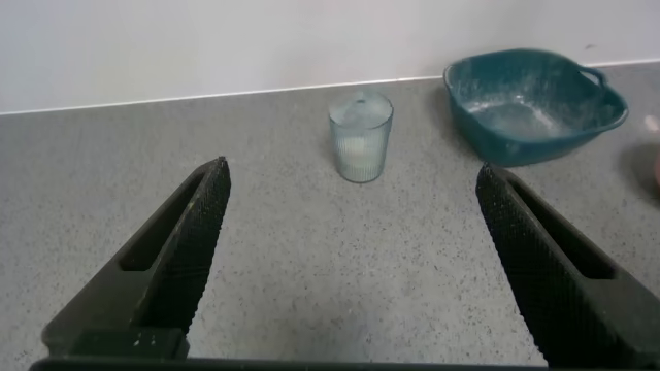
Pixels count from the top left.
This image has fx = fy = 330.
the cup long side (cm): 12.8
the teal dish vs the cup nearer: cup
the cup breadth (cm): 7.3
